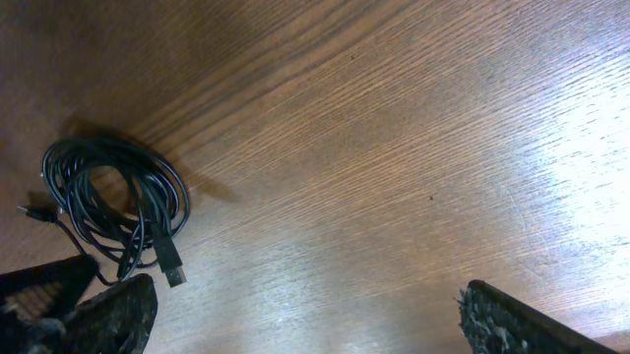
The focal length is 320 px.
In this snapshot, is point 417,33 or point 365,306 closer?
point 417,33

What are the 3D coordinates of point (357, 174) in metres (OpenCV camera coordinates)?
(0.031, -0.001, 0.216)

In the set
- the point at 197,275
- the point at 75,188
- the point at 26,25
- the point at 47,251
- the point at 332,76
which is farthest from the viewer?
the point at 47,251

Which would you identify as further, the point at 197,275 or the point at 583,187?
the point at 197,275

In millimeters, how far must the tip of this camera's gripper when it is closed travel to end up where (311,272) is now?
177

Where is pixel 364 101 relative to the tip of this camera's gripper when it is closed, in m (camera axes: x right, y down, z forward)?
(0.032, -0.080, 0.098)

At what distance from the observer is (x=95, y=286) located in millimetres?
335

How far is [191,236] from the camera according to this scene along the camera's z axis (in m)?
0.273

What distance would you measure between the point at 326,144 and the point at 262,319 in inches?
7.63

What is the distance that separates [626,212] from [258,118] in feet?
0.773

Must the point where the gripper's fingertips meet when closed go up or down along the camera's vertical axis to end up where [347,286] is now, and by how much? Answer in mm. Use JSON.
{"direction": "down", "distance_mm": 57}

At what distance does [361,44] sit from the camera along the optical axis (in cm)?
17.9

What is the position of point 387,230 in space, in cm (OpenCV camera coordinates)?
(5.5, 3.9, 23.2)

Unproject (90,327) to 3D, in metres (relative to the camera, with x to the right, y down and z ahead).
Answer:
(-0.047, 0.032, 0.067)

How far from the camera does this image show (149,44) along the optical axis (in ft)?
0.663

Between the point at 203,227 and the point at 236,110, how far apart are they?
110 millimetres

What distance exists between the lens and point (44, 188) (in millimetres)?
281

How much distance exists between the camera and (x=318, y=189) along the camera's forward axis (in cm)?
22.7

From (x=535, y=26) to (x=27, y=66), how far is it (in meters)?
0.324

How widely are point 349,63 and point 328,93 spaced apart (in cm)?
2.2

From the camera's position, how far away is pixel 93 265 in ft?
0.822

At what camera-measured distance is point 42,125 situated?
24.9 cm

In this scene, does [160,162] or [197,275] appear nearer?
[160,162]

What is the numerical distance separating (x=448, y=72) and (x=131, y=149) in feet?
0.732

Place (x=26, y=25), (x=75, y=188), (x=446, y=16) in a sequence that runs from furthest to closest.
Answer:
(x=75, y=188), (x=26, y=25), (x=446, y=16)

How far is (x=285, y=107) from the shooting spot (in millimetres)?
204

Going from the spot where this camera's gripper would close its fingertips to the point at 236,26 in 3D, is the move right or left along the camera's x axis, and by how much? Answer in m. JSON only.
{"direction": "left", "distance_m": 0.044}
